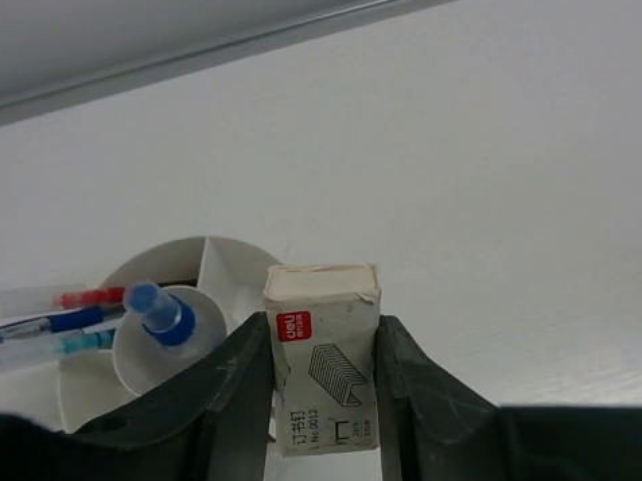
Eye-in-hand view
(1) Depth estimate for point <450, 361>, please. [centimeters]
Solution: Depth: 35.8cm.
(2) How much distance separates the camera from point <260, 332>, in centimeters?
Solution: Approximately 12.9cm.
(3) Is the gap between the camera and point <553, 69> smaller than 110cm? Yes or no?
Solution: yes
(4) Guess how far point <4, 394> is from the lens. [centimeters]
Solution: It's roughly 39.1cm from the lens.
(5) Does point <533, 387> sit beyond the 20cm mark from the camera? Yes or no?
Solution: yes
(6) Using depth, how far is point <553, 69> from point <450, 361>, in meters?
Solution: Just about 0.283m.
